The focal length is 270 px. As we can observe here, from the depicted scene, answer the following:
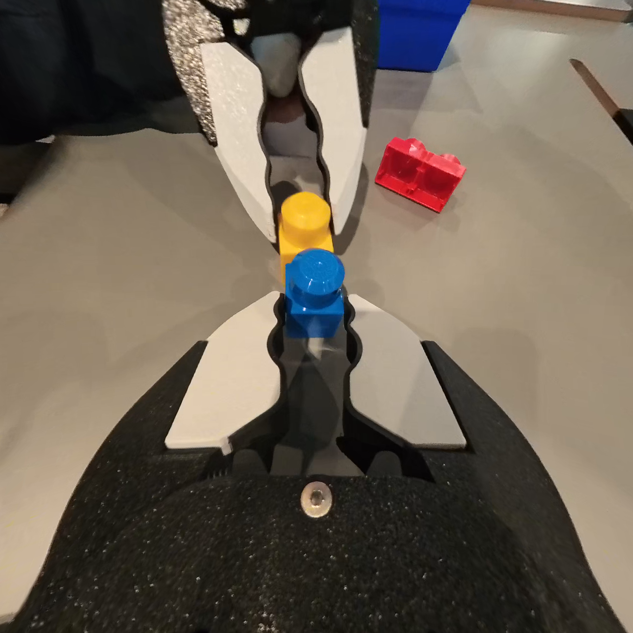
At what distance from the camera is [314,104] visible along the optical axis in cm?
13.3

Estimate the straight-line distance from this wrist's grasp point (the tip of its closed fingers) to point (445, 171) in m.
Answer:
0.154

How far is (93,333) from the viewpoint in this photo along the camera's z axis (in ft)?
0.532

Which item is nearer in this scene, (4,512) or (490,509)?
(490,509)

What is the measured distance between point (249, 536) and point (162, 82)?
0.315 m

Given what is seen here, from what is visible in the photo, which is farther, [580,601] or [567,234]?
[567,234]

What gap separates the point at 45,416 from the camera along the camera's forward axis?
142mm

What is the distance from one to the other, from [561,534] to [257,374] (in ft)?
0.237

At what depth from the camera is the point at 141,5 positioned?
0.179m

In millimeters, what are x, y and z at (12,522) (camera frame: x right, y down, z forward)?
(-141, 95, 123)

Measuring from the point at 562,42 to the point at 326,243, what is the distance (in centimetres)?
57.1

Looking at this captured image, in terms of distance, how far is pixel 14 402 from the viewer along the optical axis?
143 millimetres

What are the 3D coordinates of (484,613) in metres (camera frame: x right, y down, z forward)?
(0.023, 0.041, 0.037)

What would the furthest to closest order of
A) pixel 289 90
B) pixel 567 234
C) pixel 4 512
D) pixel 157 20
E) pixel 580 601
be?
pixel 567 234, pixel 157 20, pixel 289 90, pixel 4 512, pixel 580 601

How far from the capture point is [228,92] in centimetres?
12.8

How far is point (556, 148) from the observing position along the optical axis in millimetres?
282

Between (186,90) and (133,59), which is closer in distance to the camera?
(186,90)

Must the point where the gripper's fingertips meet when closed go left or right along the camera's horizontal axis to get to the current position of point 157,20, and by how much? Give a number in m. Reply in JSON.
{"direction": "left", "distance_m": 0.111}

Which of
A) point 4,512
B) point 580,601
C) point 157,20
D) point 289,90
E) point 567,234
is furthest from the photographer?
point 567,234

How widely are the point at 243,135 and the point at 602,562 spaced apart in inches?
11.11

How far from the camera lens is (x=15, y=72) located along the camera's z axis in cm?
18.4

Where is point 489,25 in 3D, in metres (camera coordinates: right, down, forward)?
(0.262, -0.440, 0.402)

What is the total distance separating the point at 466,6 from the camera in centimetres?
27.1

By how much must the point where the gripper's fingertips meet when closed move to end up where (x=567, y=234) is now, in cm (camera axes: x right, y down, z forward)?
(21.9, -6.1, 8.8)

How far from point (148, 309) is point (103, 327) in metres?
0.027

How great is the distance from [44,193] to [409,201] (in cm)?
29.1

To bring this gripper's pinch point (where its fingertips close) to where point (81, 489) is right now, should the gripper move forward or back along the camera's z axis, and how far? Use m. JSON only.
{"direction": "back", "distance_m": 0.090}
